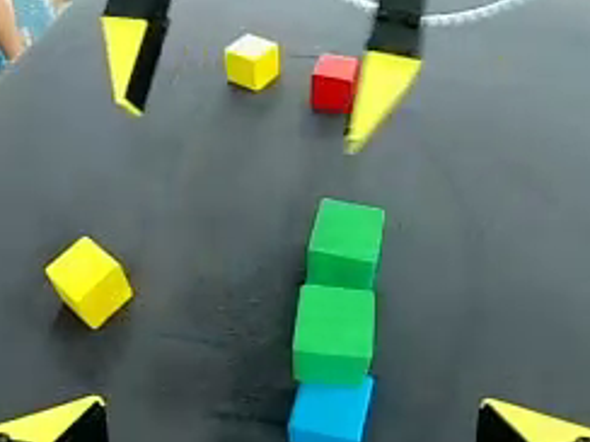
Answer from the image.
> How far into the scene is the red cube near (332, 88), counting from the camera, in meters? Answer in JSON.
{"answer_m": 0.356}
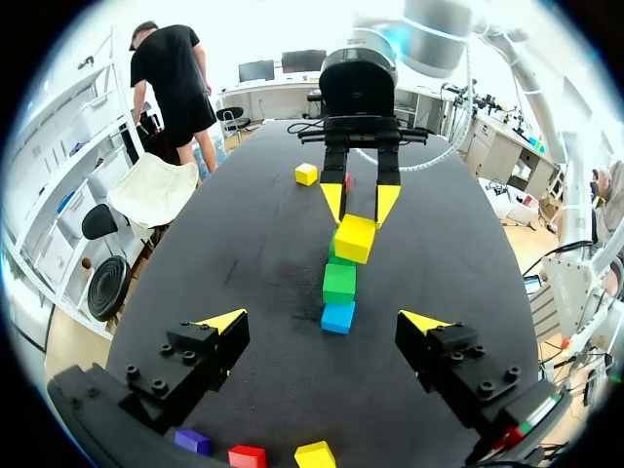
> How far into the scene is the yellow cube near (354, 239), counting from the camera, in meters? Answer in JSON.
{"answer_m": 0.175}
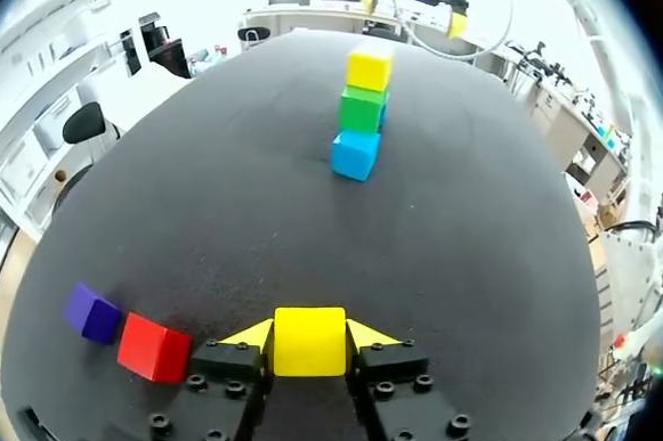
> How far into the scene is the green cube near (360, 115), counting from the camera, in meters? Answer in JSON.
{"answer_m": 0.165}
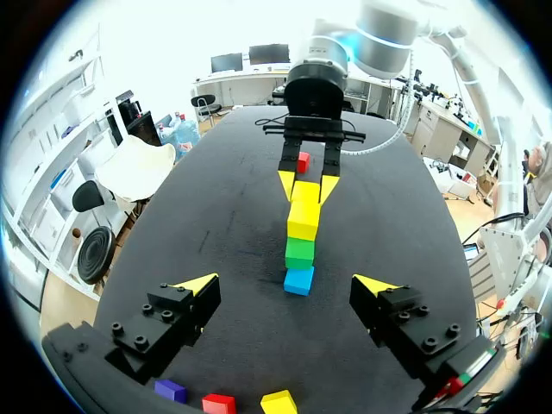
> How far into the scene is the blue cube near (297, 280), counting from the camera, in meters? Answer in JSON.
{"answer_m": 0.197}
